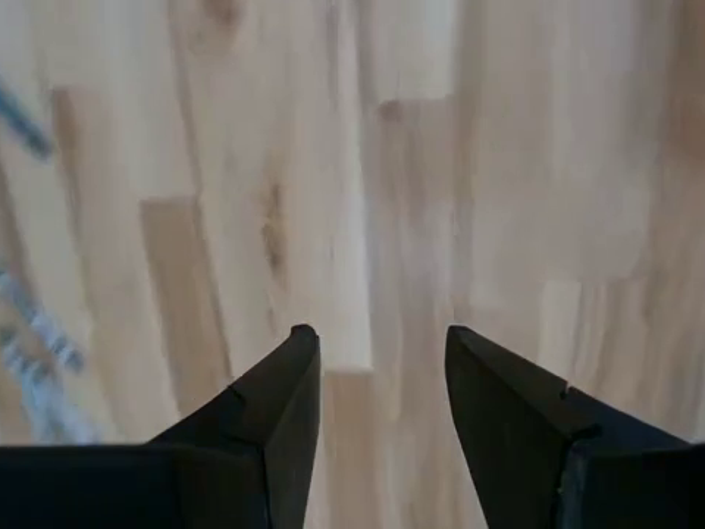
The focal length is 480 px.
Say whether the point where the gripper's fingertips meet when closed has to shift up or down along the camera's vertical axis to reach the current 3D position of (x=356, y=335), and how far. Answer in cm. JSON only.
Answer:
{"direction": "down", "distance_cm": 2.1}

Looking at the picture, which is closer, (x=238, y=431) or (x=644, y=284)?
(x=238, y=431)

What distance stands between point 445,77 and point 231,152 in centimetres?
11.4

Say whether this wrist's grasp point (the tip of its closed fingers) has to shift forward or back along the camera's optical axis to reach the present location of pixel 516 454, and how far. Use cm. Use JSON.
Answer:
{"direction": "back", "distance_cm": 3.7}

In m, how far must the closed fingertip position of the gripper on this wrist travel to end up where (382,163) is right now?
0.143

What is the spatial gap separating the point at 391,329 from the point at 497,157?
10.4 centimetres

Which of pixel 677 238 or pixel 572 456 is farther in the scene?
pixel 677 238

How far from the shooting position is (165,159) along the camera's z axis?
25.9 centimetres

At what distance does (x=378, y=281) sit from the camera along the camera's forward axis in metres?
0.254

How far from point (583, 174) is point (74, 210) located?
0.280 meters

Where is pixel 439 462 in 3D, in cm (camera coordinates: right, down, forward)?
(5.1, 11.6, 28.0)

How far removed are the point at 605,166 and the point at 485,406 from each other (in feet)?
0.570

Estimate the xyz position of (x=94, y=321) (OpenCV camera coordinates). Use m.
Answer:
(-0.166, 0.036, 0.303)

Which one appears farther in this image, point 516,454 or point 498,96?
point 498,96

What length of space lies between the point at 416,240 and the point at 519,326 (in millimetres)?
69

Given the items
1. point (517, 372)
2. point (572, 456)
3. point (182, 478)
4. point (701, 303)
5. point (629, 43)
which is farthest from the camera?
point (701, 303)

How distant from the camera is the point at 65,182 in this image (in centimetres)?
27.7

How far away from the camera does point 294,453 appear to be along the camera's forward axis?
0.073m

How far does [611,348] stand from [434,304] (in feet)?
0.296

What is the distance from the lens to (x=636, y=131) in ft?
0.681

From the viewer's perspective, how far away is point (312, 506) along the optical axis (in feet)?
1.021

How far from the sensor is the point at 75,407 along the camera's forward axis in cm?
32.9

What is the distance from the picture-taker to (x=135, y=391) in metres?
0.313

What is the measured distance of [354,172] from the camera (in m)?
0.239

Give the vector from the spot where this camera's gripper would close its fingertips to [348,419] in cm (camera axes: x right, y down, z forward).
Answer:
(-1.1, 7.4, 17.5)

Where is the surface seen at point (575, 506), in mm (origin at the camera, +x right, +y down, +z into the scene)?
(27, 30, 59)

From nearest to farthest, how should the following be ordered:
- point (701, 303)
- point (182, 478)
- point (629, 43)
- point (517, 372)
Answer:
point (182, 478), point (517, 372), point (629, 43), point (701, 303)
